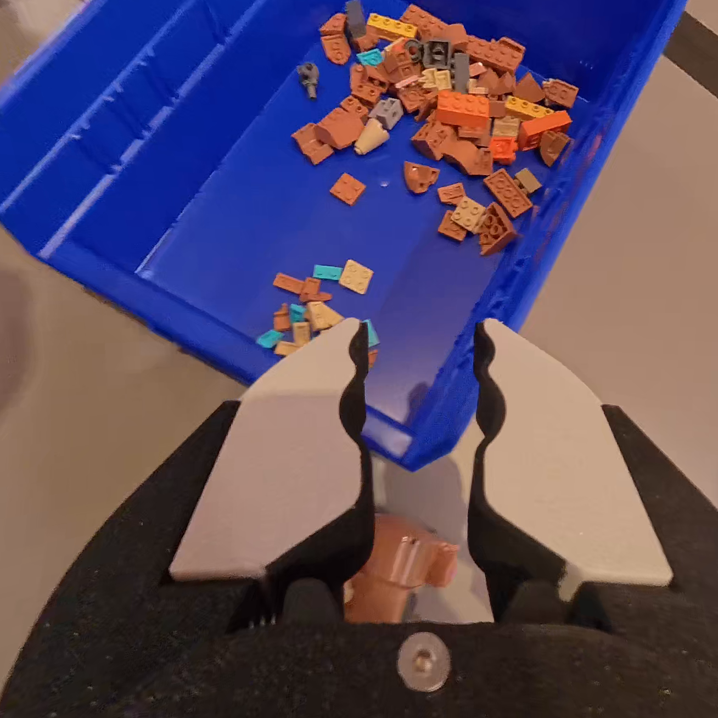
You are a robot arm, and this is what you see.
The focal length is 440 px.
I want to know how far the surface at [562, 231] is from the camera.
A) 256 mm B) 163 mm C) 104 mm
B)
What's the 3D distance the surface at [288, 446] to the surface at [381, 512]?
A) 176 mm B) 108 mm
A)
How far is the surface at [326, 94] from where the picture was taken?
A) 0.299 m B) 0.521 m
A)
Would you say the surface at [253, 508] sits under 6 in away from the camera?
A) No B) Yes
B)
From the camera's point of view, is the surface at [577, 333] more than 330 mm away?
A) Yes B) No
B)
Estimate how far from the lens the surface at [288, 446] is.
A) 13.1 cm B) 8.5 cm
B)
